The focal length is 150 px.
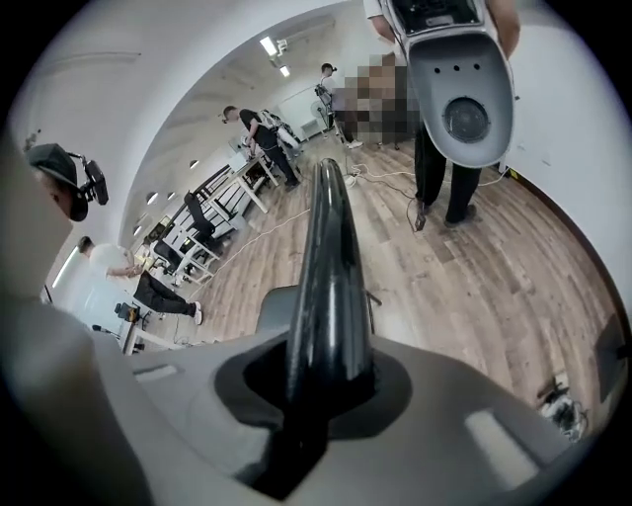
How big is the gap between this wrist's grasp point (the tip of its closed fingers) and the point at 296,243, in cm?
141.3

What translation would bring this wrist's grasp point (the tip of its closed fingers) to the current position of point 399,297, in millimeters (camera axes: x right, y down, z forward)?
(479, 207, 658)

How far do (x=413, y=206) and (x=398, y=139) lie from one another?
1.987m

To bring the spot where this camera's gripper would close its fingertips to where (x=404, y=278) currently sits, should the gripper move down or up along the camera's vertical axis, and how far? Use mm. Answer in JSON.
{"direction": "down", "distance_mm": 103}

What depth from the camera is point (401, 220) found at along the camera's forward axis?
1.076m

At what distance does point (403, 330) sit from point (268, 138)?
2.891m

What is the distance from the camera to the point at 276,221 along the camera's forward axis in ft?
6.674

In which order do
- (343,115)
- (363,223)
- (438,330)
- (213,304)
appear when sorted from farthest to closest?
1. (343,115)
2. (213,304)
3. (363,223)
4. (438,330)

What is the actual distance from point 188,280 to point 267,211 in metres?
2.156

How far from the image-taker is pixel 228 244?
2383 millimetres

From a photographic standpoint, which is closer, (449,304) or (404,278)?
(449,304)

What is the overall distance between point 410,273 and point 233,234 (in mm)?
2787

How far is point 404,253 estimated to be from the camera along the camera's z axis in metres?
0.910

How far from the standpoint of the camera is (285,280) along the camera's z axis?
49.48 inches

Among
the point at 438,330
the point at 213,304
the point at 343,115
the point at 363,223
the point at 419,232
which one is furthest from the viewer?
the point at 343,115

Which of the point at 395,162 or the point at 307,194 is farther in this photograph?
the point at 307,194

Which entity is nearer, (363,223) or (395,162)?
(363,223)

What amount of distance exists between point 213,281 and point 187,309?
54.4cm

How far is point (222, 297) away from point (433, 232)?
2.132 meters

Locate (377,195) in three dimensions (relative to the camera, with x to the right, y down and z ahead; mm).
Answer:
(622, -583, 1398)

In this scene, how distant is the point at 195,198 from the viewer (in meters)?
2.023

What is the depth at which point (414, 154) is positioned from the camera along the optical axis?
159.9 cm

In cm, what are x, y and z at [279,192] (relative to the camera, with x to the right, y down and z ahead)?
(-73.1, -120.2, 280.5)

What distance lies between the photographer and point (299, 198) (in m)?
2.180

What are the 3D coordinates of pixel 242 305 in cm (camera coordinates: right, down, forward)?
(-71.2, 51.4, 129.8)

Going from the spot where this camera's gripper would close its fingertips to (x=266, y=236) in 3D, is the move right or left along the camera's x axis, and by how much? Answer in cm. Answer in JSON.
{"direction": "left", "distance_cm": 65.9}

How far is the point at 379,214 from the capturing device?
122.3 cm
